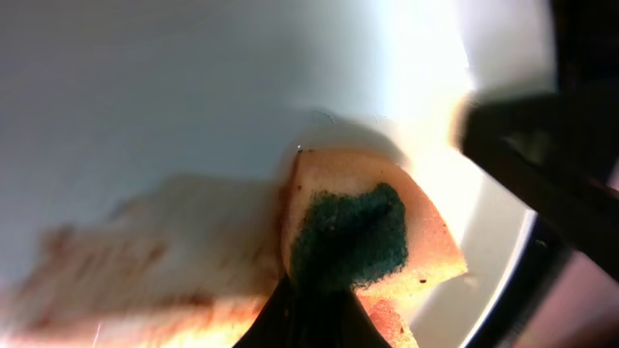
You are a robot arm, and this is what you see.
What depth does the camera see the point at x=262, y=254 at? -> Somewhere near 86 millimeters.
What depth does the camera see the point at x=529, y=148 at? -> Somewhere near 86 millimeters.
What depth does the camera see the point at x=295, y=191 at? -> Somewhere near 81 millimeters.
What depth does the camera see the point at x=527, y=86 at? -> Somewhere near 99 millimeters.
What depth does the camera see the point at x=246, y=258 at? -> Somewhere near 85 millimeters.
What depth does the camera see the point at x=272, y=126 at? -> Somewhere near 76 millimeters.
